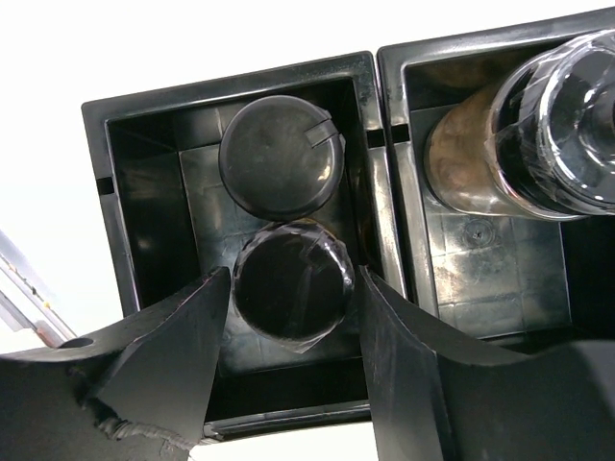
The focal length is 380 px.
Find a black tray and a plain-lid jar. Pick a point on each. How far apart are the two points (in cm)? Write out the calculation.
Black tray: pixel (231, 81), depth ≈ 15.2 cm
Plain-lid jar: pixel (281, 154), depth ≈ 12.0 cm
Gap in the image plane ≈ 4.3 cm
Depth gap = 15.2 - 12.0 = 3.2 cm
Total distance = √(gap in the image plane² + depth gap²) = √(4.3² + 3.2²) = 5.4 cm
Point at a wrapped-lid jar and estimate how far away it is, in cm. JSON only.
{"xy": [291, 274], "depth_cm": 12.3}
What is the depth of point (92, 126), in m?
0.151
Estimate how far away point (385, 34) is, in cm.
21.9
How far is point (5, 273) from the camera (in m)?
0.240
